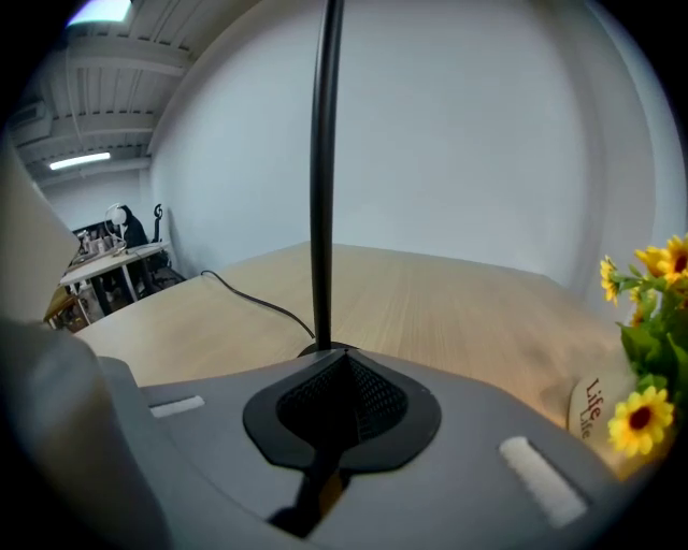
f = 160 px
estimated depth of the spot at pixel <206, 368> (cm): 11.2
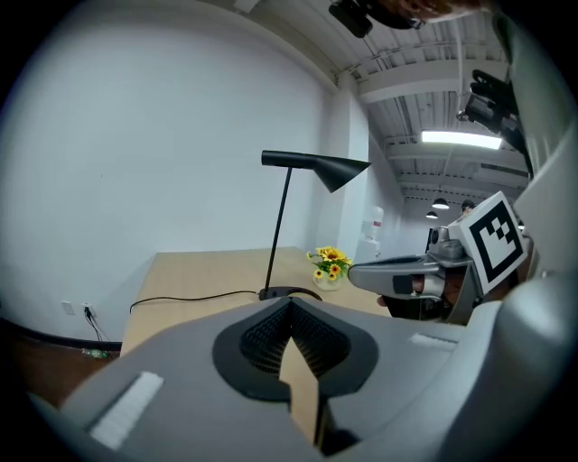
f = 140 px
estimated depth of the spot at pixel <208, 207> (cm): 69.1
